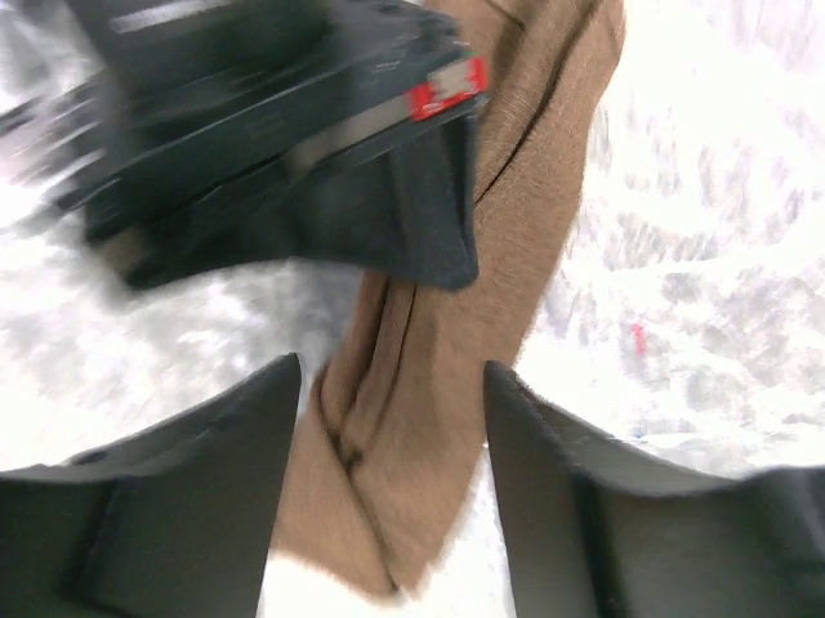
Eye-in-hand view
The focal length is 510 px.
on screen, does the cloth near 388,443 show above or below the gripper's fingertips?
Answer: below
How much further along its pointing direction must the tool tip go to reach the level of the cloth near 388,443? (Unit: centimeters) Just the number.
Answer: 1.4
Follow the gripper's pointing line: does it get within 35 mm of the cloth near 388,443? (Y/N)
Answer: N
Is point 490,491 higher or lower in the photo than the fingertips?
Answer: lower
